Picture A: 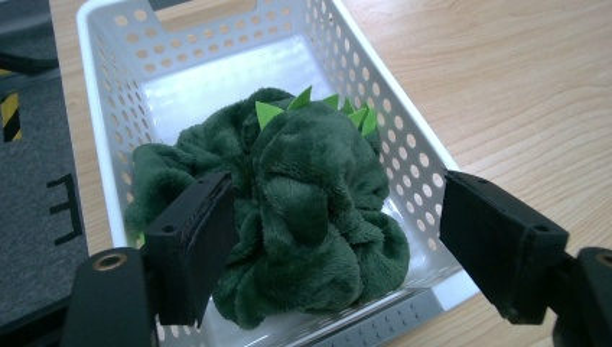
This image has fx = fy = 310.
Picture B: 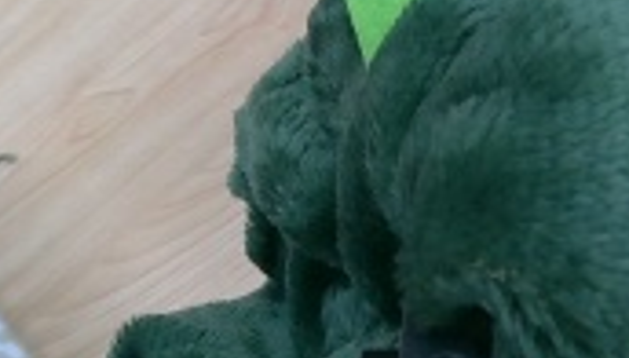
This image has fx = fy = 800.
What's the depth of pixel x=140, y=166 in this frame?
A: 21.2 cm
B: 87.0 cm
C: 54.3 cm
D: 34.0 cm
D: 34.0 cm
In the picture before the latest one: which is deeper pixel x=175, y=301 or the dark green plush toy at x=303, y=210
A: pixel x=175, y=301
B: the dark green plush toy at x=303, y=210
B: the dark green plush toy at x=303, y=210
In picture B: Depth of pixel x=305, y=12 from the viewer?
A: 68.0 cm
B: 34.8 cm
B: 34.8 cm
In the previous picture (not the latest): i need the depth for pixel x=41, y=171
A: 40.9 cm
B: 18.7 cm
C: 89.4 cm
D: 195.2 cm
C: 89.4 cm
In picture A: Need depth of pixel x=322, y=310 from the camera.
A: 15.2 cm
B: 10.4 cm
A: 15.2 cm
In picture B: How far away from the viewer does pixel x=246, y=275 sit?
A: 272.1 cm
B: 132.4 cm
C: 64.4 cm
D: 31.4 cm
D: 31.4 cm
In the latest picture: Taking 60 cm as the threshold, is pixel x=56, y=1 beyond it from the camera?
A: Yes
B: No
B: No
